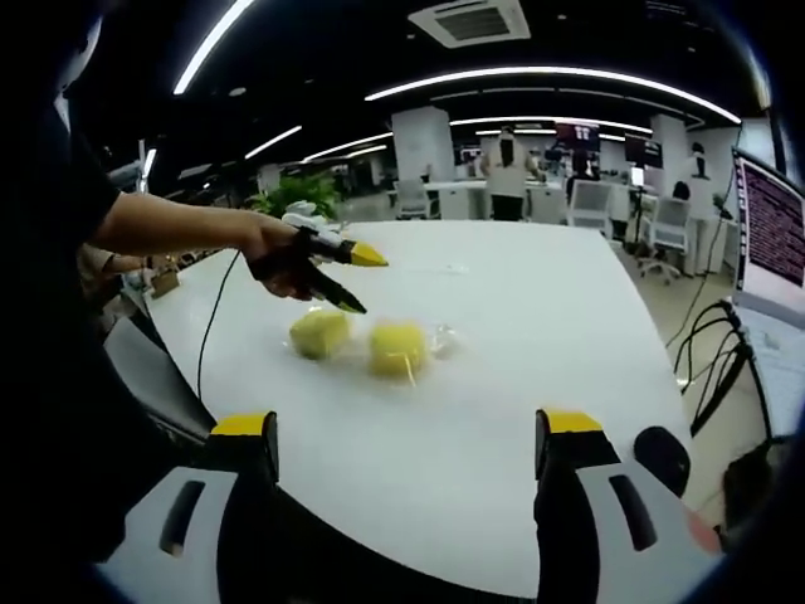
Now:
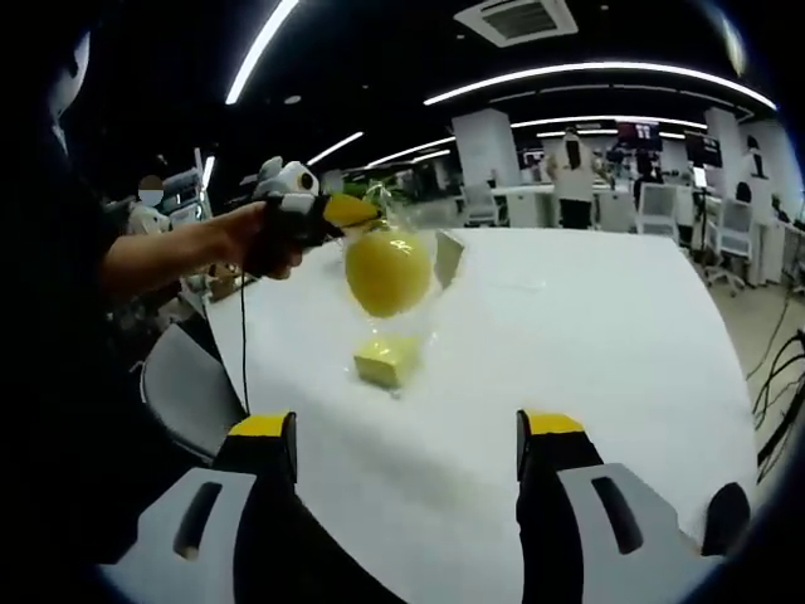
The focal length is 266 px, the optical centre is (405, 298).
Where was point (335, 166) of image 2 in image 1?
[271, 160]
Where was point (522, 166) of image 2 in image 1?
[458, 163]
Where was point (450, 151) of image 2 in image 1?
[387, 147]
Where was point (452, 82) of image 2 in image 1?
[395, 79]
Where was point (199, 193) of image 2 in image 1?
[140, 186]
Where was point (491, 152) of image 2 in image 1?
[427, 149]
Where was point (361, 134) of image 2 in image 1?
[300, 127]
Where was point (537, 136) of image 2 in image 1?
[476, 134]
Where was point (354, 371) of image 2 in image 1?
[291, 351]
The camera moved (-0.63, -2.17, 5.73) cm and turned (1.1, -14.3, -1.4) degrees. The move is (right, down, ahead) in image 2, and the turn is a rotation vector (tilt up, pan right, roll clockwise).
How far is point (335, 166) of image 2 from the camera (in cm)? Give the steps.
In image 1: (271, 160)
Lens distortion: too large to triangulate
Depth ≈ 526.5 cm
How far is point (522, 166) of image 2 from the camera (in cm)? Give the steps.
In image 1: (458, 163)
Lens distortion: too large to triangulate
Depth ≈ 514.5 cm
